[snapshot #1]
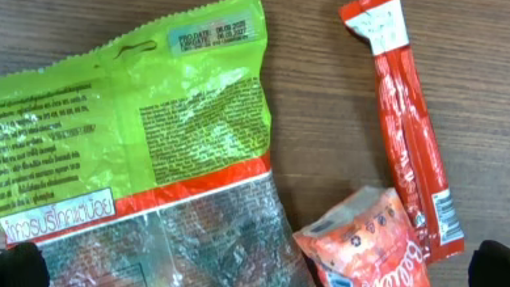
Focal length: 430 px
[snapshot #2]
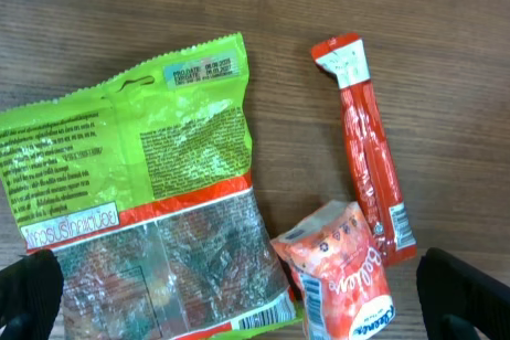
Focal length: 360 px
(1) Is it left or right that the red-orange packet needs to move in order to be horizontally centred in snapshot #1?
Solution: left
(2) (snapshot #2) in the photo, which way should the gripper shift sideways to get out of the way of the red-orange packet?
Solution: left
